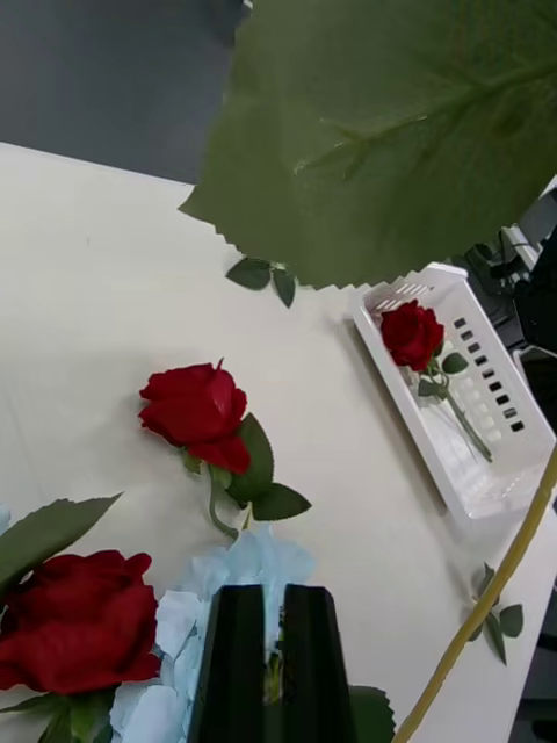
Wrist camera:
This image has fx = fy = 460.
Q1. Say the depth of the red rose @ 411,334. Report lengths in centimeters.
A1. 61.0 centimeters

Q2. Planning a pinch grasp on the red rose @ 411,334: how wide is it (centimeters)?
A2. 8.1 centimeters

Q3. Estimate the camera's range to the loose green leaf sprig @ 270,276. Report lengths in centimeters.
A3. 58.5 centimeters

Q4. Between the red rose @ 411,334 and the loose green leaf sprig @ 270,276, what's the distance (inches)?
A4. 8.0 inches

